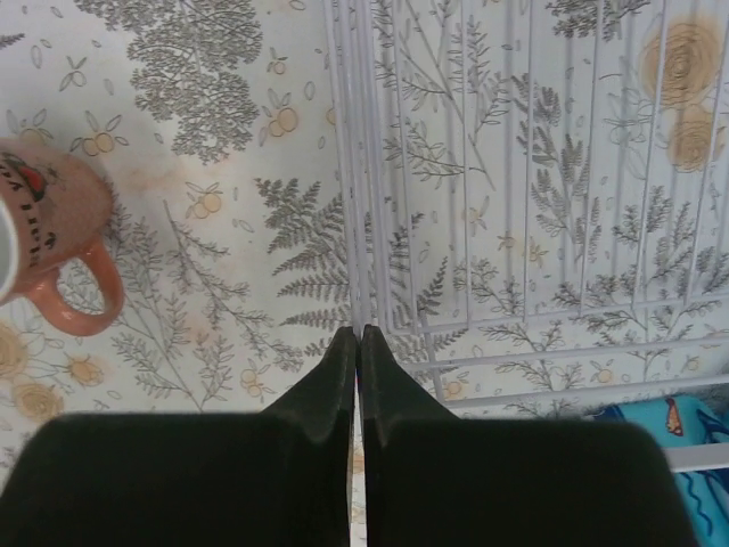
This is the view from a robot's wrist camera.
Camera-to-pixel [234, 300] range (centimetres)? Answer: 25.6cm
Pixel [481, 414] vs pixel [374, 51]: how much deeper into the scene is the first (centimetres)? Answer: 6.2cm
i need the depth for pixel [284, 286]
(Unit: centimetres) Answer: 25.4cm
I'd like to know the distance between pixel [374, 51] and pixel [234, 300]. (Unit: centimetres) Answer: 15.2cm
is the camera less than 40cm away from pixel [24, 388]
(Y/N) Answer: Y
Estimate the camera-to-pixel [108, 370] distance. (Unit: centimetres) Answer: 26.8cm
